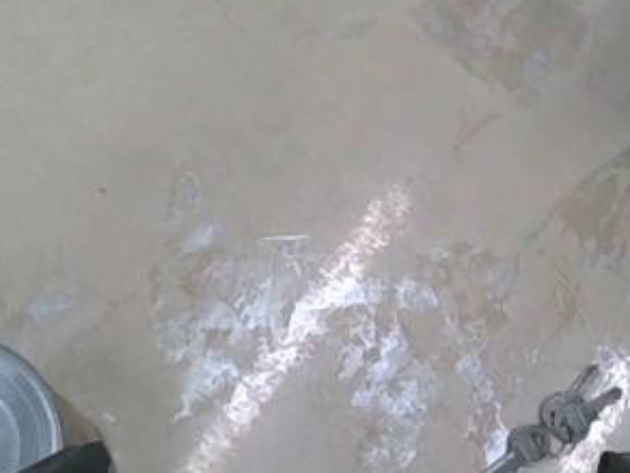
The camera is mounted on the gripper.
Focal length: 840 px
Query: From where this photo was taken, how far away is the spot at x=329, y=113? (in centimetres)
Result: 42.9
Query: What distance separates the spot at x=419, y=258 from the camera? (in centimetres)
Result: 40.3
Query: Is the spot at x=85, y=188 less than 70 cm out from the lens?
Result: Yes
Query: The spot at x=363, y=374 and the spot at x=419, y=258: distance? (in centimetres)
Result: 6.4
